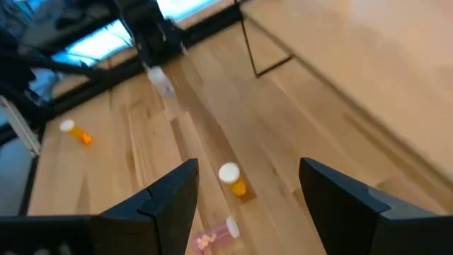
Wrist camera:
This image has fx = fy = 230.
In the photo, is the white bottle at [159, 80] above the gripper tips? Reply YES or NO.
YES
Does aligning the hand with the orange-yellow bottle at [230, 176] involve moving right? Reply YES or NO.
NO
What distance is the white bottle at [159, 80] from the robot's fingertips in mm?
426 mm
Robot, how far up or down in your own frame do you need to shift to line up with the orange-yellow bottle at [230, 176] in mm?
down by 103 mm
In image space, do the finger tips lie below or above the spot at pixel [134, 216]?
above
